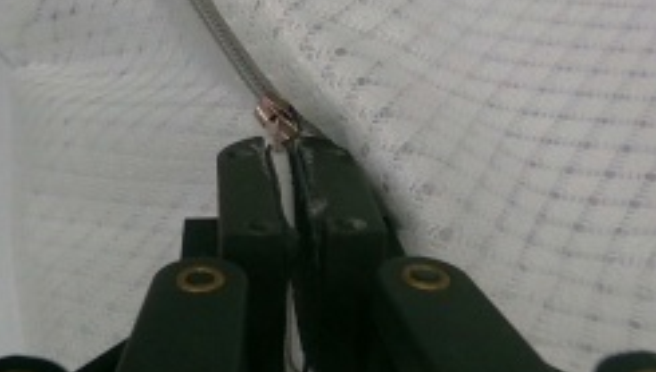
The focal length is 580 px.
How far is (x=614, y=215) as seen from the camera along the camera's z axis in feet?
0.40

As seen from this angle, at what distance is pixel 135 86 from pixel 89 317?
0.06 metres

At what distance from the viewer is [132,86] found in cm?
15.1

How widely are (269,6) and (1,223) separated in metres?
0.10

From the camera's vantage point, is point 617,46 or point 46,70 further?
point 46,70

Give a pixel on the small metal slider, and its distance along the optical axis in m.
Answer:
[277,119], 0.109 m

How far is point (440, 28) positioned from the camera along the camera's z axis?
0.469ft

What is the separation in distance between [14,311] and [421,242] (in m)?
0.10

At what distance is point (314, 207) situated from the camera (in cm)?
8.2

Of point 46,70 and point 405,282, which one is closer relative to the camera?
point 405,282

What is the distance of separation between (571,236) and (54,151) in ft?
0.42

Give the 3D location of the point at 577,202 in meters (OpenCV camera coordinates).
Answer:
(0.049, 0.003, 0.125)

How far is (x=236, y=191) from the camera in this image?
8.4 centimetres

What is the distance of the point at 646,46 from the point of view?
5.36 inches

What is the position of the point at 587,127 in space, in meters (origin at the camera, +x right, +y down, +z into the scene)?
(0.054, -0.013, 0.131)

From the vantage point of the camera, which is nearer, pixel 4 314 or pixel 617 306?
pixel 617 306

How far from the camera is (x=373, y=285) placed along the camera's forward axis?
7.4 cm

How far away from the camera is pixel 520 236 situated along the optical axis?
0.12 meters
